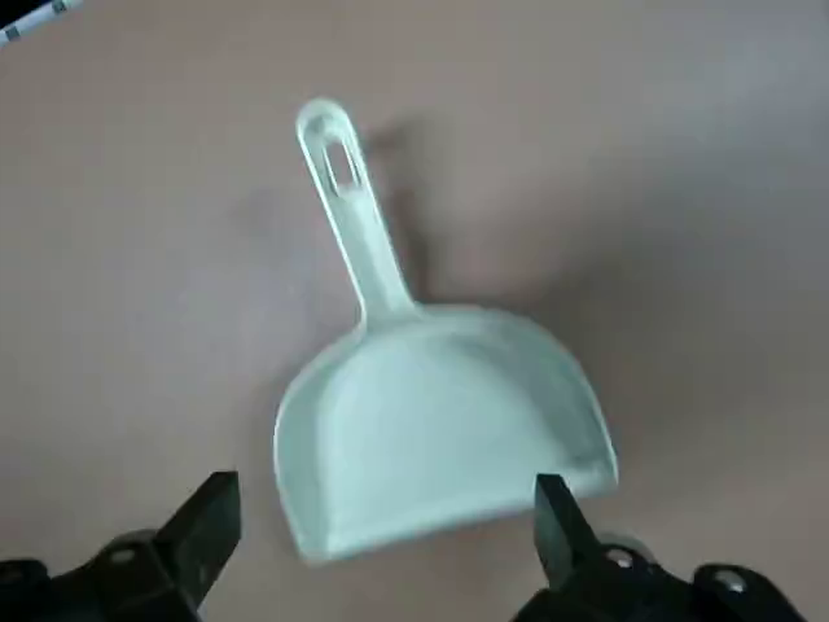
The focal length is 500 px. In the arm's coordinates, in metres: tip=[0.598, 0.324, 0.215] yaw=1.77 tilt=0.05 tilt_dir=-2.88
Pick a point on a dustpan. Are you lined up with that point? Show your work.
Dustpan: at (441, 423)
Going straight down, the gripper lands at: (411, 363)
Offset right in the image ≈ 0.021 m
Offset up in the image ≈ -0.044 m
Image right, in the arm's axes = (cos(yaw), sin(yaw)) = (cos(1.77), sin(1.77)) = (-0.198, 0.980)
Image up, in the arm's axes = (-sin(yaw), cos(yaw)) = (-0.980, -0.198)
Move = offset right × image right + offset up × image up = 0.021 × (-0.198, 0.980) + (-0.044) × (-0.980, -0.198) = (0.039, 0.029) m
New position = tip + move = (0.598, 0.324) + (0.039, 0.029) = (0.637, 0.353) m
Length of the move = √(0.039² + 0.029²) = 0.049 m
Lined up (within 0.02 m)? 0.049 ≥ 0.02, so no
